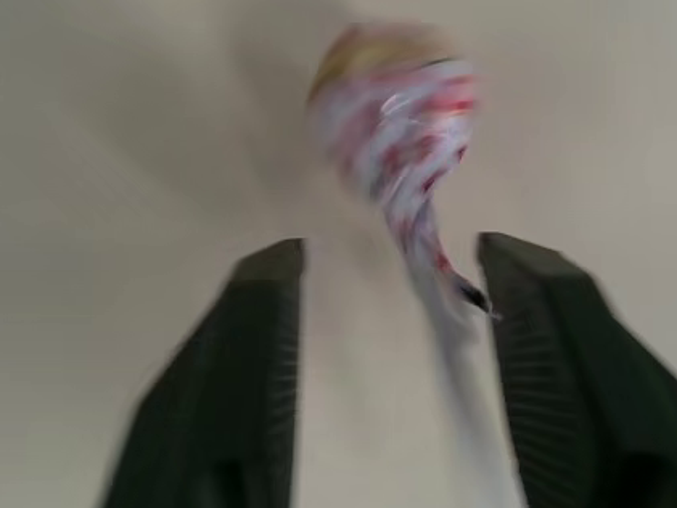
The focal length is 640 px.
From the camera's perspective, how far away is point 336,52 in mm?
99

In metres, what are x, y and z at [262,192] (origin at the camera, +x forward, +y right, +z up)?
(0.110, -0.013, 0.011)

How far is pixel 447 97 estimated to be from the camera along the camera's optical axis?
0.310 ft

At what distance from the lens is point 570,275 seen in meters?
0.078

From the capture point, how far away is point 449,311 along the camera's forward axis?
0.087 meters

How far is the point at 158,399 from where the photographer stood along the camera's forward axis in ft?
0.224

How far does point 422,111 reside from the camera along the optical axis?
0.308 ft

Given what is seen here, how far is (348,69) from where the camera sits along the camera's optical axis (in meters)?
0.096

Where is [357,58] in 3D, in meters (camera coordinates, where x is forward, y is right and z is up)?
(0.097, 0.003, 0.030)

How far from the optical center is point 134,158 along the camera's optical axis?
109mm

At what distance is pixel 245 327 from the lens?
0.073m

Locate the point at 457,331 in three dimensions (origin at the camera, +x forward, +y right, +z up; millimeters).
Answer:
(85, 16, -10)
